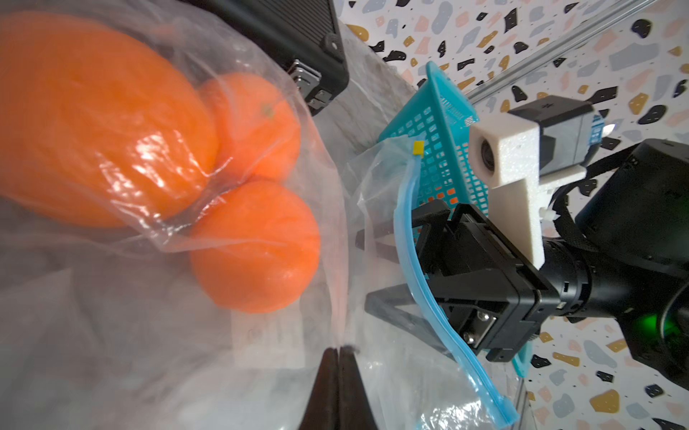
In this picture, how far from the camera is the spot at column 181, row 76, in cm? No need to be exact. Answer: Close to 10 cm.
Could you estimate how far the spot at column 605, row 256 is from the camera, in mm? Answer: About 165 mm from the camera.
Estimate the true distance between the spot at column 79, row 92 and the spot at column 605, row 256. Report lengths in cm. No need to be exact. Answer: Somewhere around 28 cm.
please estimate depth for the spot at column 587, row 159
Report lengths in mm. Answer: Maybe 121 mm.
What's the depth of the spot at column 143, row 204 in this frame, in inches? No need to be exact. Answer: 4 in, roughly.
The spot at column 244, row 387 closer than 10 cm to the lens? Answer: nope
